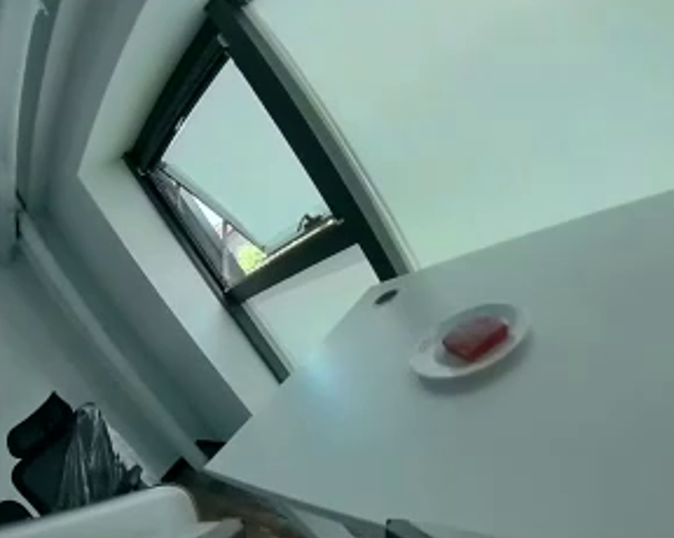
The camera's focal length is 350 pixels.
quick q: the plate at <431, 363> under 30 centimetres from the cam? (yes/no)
no
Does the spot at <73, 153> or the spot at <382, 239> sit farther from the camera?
the spot at <73, 153>
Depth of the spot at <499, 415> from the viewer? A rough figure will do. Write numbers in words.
twenty-nine centimetres
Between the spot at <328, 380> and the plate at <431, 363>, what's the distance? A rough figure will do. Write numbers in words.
twenty centimetres
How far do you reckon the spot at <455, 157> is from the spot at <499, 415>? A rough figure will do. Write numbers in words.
eighty-three centimetres
